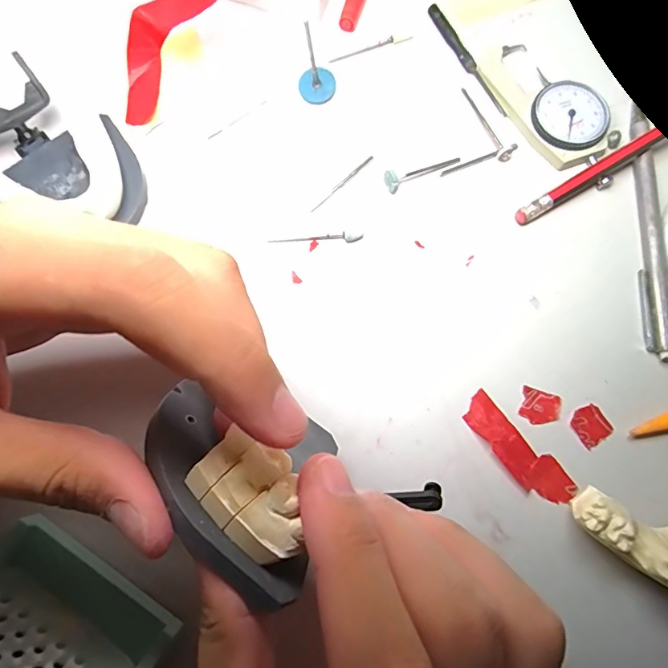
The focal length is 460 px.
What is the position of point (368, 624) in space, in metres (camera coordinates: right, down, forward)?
(0.007, 0.057, 0.089)

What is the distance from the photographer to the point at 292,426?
0.334 ft

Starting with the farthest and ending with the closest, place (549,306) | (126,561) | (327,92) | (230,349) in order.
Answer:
1. (327,92)
2. (549,306)
3. (126,561)
4. (230,349)

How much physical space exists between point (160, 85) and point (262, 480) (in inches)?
8.80

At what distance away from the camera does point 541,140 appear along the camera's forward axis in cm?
23.0

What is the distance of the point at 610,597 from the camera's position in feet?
0.61

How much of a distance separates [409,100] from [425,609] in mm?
233

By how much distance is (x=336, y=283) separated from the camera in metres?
0.22

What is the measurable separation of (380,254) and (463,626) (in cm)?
16.1

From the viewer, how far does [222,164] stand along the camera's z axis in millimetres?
233

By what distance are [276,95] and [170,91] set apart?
0.06 meters

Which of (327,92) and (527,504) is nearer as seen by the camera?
(527,504)

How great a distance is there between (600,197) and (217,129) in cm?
19.6

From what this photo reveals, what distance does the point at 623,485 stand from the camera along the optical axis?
195 mm

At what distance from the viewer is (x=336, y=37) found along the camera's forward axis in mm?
253

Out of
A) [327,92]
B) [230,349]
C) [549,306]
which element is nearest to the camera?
[230,349]

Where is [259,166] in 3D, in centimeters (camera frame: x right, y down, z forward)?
(-3.8, -8.6, 23.4)

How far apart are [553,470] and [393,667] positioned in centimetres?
13.9

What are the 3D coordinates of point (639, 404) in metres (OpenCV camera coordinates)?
(0.135, 0.031, 0.202)

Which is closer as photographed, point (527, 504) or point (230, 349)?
point (230, 349)

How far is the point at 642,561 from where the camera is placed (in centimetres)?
17.1

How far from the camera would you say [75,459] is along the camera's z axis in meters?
0.11

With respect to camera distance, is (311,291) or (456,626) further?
(311,291)
